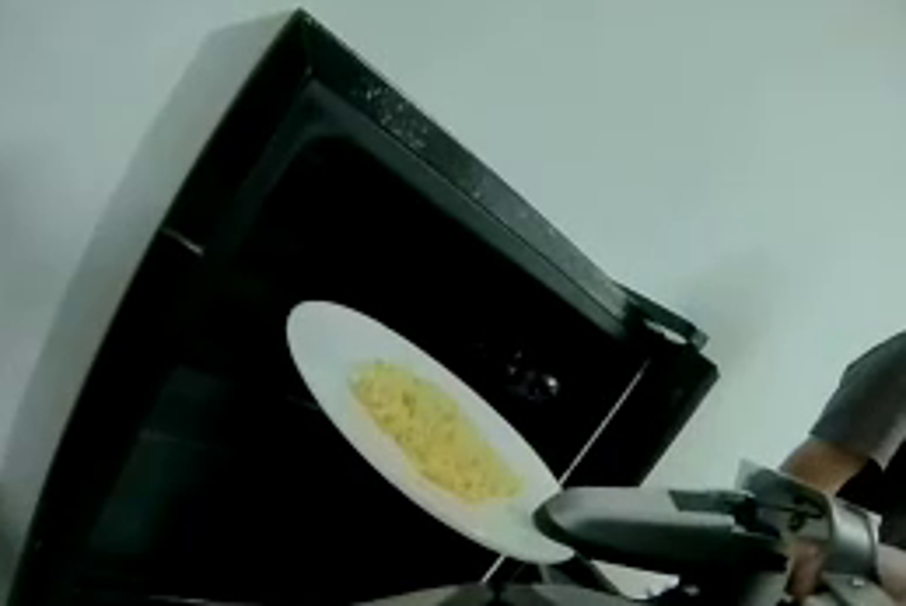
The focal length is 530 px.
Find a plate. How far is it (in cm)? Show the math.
Pixel: (327, 338)
Endpoints: (301, 305), (558, 563)
Size in pixels = sqrt((558 - 301)^2 + (563 - 305)^2) = 364 px
Real size: about 15.0 cm
Distance = focal length * real size / size in pixels = 530 * 15.0 / 364 = 21.8 cm
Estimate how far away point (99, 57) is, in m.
0.596
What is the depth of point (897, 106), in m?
1.159
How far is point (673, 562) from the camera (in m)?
0.198
